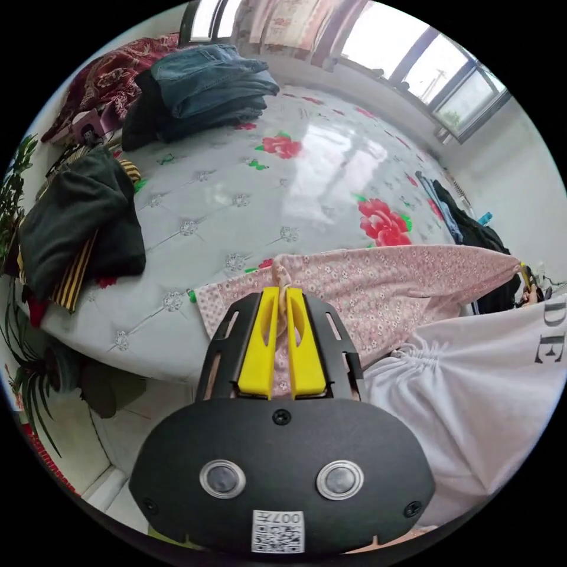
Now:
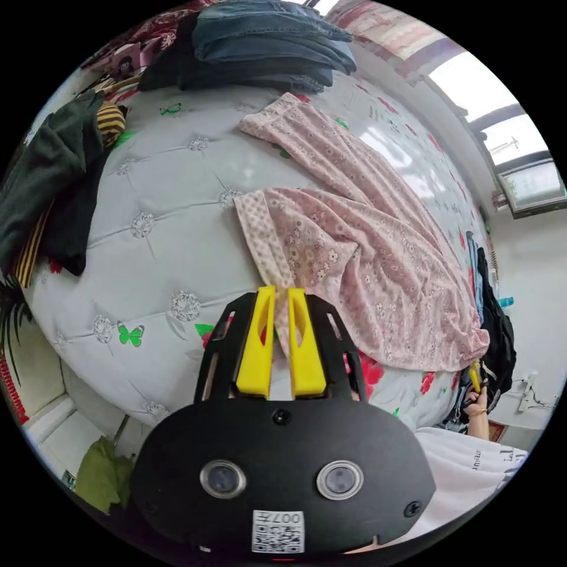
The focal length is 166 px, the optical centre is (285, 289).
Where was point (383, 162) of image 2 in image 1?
[329, 152]
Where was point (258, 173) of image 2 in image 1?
[251, 184]
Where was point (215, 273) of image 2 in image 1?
[248, 241]
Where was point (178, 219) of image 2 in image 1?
[214, 219]
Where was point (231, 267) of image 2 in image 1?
[256, 235]
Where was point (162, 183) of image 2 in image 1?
[193, 202]
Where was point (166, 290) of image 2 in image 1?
[220, 258]
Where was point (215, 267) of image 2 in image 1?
[247, 237]
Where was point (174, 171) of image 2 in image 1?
[198, 194]
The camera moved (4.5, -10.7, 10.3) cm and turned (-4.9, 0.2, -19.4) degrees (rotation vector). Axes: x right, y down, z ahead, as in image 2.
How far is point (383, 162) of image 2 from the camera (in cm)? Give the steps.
Same point in image 1: (329, 152)
Lens distortion: too large to triangulate
Depth by eye ≈ 27.6 cm
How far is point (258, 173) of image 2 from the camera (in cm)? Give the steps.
Same point in image 1: (251, 184)
Lens distortion: too large to triangulate
Depth by eye ≈ 18.9 cm
